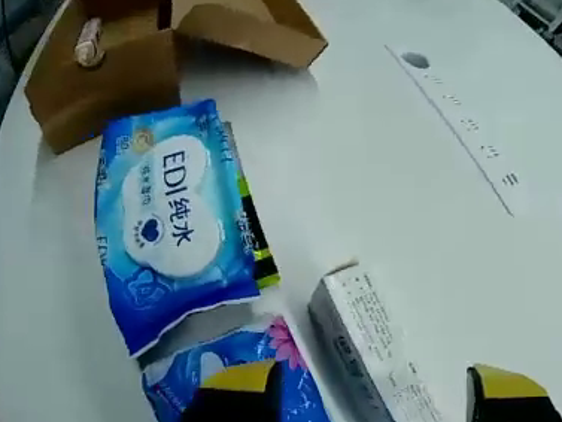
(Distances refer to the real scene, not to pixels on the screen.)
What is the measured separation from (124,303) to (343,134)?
23.8 cm

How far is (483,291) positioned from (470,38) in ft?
1.611

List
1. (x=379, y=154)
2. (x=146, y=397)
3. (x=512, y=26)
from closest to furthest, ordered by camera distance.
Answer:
(x=146, y=397) → (x=379, y=154) → (x=512, y=26)

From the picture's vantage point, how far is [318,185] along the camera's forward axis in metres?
0.266

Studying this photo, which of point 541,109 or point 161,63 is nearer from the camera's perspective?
point 161,63

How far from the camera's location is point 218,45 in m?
0.359

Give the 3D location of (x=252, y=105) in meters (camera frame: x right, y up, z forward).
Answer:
(-0.033, 0.106, 0.308)

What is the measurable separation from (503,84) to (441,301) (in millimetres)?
394

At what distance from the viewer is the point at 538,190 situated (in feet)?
0.920

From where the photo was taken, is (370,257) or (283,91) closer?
(370,257)

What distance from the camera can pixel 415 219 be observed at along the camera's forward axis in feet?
0.832

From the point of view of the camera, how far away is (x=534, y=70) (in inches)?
17.12

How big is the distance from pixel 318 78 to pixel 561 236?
13.33 inches

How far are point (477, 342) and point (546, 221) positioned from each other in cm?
18.0

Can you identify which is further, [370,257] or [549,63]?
[549,63]

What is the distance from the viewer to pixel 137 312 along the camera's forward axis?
179 mm

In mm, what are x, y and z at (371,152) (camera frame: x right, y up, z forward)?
(85, 56, 286)

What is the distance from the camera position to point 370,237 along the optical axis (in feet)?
0.801

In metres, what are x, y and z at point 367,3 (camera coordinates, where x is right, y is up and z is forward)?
(0.125, 0.370, 0.457)

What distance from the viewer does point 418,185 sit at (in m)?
0.271

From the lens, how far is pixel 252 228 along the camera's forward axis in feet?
0.784

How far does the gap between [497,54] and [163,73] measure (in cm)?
55.8

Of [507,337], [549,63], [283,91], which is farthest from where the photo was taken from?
[549,63]
